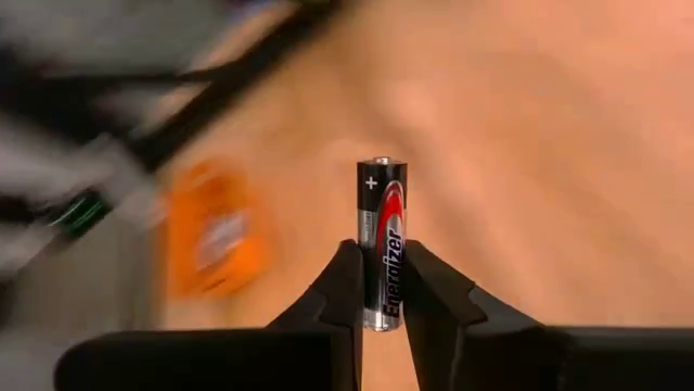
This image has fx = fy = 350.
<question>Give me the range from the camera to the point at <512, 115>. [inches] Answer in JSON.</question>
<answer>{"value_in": 11.4}</answer>
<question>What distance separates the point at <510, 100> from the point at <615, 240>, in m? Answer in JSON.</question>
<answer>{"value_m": 0.135}</answer>
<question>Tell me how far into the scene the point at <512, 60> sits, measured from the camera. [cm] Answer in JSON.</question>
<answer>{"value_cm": 30.7}</answer>
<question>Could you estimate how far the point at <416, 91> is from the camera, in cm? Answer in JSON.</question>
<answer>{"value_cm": 34.7}</answer>
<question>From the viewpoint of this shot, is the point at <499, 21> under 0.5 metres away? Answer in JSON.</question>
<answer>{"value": true}</answer>
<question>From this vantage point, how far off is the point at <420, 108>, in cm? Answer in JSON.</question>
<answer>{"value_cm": 34.0}</answer>
